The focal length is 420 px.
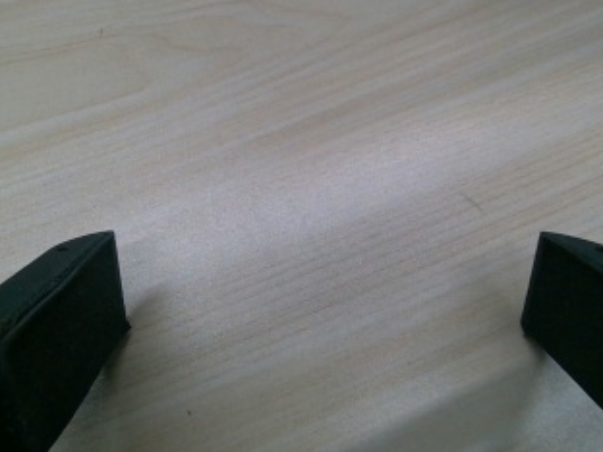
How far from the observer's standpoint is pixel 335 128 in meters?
0.174

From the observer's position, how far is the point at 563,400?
0.127 metres

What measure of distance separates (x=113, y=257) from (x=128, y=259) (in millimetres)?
51

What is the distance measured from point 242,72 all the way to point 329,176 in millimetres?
68

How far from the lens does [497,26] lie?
209 mm

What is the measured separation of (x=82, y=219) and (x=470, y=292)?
0.458ft

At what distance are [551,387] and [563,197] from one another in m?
0.072

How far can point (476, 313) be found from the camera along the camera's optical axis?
5.47 inches

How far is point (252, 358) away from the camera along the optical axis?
0.425 feet

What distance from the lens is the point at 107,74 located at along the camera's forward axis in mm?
185

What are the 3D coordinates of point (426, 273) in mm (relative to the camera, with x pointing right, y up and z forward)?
(42, -16, 145)

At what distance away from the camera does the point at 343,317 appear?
5.38 inches

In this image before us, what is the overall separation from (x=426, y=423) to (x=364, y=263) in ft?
0.171

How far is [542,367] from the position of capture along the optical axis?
5.18 inches

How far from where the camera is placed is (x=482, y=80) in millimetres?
191

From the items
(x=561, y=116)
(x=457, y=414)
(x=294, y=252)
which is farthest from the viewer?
(x=561, y=116)

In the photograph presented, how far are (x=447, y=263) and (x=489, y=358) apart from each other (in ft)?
0.108

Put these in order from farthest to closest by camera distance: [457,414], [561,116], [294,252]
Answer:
[561,116], [294,252], [457,414]

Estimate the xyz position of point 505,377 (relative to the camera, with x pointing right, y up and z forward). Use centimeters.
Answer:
(6.2, -4.6, 13.0)

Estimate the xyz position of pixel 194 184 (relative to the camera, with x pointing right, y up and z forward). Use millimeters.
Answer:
(-41, 16, 159)

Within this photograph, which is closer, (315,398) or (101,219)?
(315,398)

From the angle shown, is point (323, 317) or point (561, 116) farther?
point (561, 116)

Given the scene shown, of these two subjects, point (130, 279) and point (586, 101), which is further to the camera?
point (586, 101)
